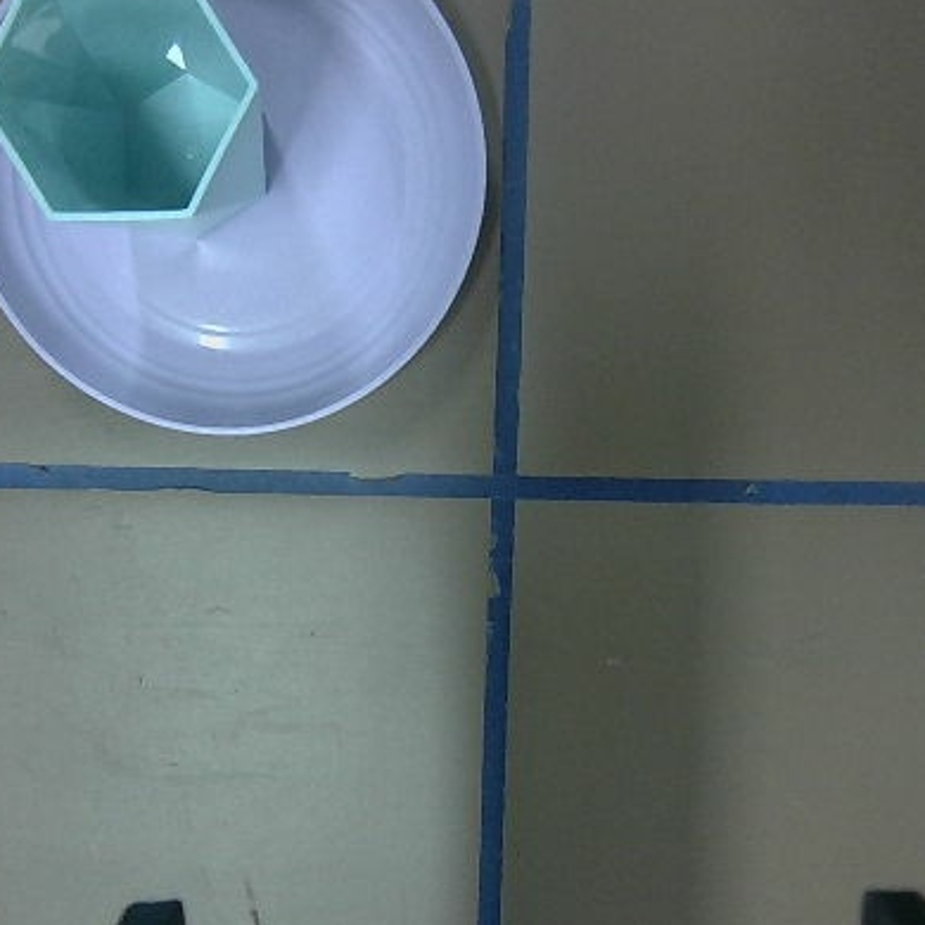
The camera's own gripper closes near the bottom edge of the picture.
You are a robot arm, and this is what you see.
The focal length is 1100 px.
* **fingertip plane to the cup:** 27.1 centimeters
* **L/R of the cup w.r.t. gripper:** Left
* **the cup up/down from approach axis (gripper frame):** Up by 19.3 centimeters
